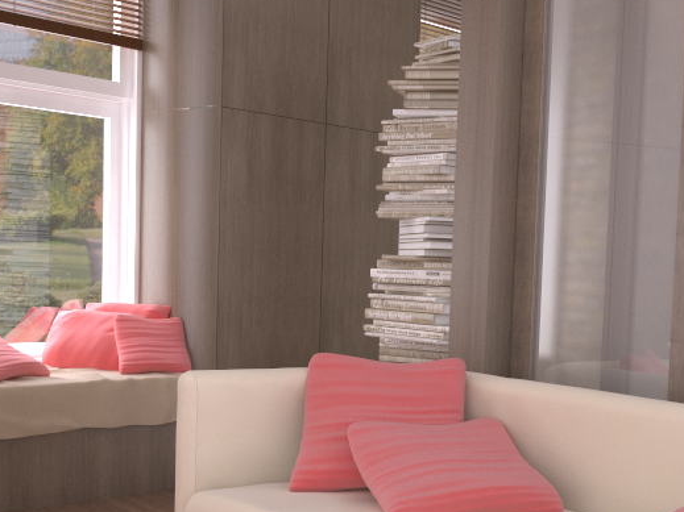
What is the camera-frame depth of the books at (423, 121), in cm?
515.0
